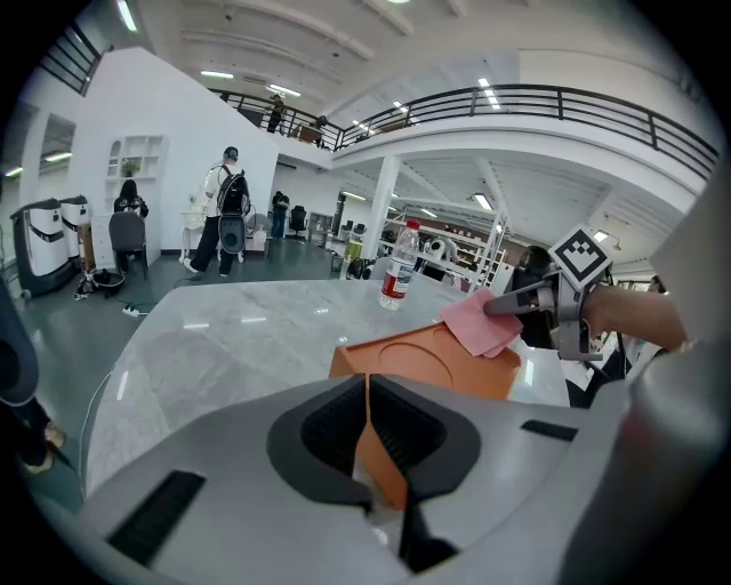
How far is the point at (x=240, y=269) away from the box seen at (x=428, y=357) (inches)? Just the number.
107.3
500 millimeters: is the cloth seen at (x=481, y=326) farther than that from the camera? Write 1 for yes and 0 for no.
0
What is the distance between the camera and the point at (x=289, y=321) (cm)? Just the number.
29.7
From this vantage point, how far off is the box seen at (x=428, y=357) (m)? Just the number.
0.188
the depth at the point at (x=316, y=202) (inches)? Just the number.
184.6
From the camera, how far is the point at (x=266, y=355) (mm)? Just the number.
212
